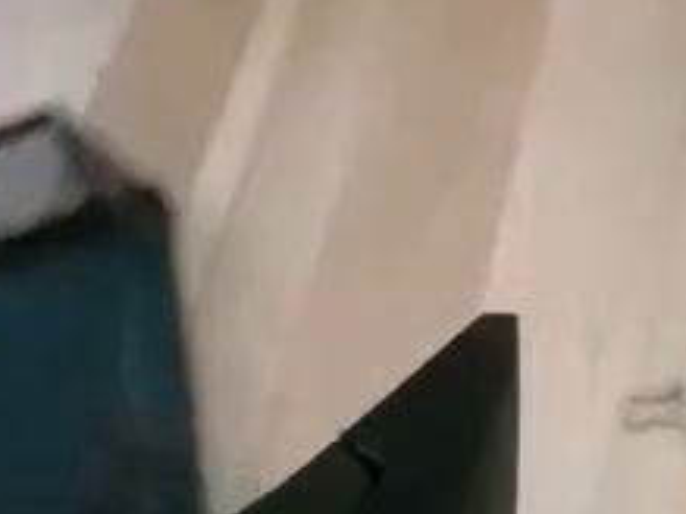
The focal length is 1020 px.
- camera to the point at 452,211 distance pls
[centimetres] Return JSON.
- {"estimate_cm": 28.1}
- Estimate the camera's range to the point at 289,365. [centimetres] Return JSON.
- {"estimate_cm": 27.9}
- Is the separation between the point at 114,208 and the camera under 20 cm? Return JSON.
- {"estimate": false}
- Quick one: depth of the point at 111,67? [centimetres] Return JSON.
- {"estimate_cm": 34.5}
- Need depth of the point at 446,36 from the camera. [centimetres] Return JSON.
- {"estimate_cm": 30.5}
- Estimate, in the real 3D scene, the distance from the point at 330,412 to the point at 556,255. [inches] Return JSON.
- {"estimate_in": 2.8}
